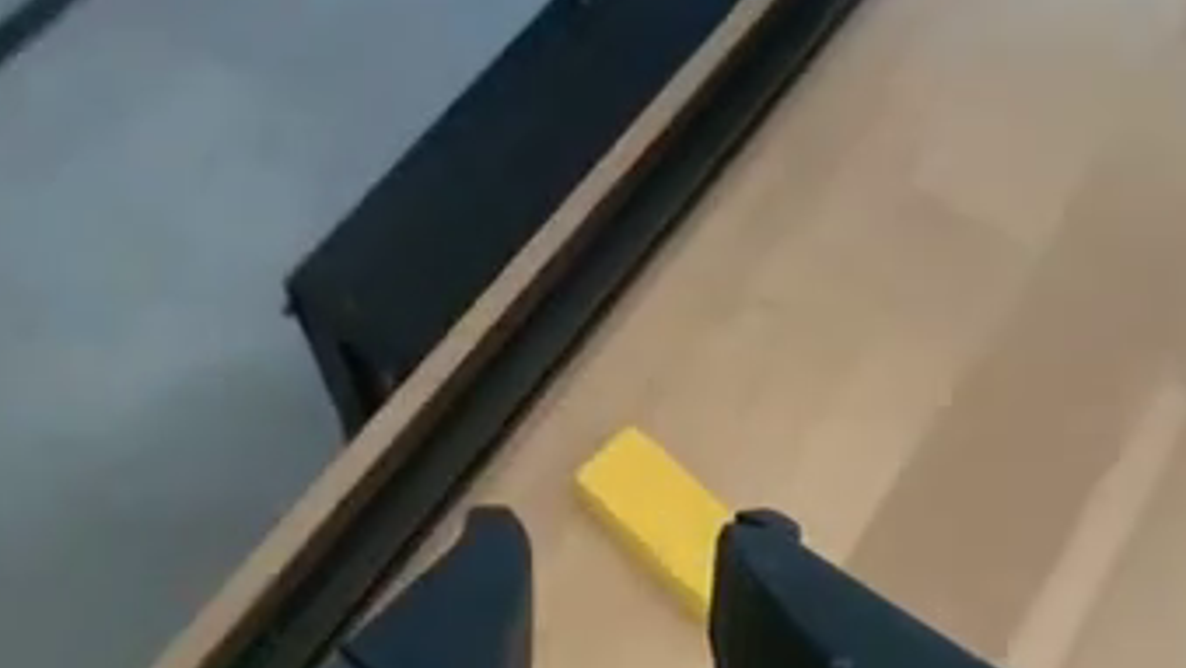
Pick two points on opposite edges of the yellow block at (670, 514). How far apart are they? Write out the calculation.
True size ≈ 2.6 cm
Opposite edges: (633, 551), (698, 487)
Apparent size = √((698 − 633)² + (551 − 487)²) = 91 px
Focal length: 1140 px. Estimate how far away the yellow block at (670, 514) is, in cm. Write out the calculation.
Depth = focal length × true size / apparent size = 1140 × 2.6 / 91 = 32.6 cm
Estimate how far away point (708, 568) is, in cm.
30.2
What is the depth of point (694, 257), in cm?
36.6
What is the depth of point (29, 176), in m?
1.45
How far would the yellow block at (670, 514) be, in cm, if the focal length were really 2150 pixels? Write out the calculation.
Depth = focal length × true size / apparent size = 2150 × 2.6 / 91 = 61.4 cm
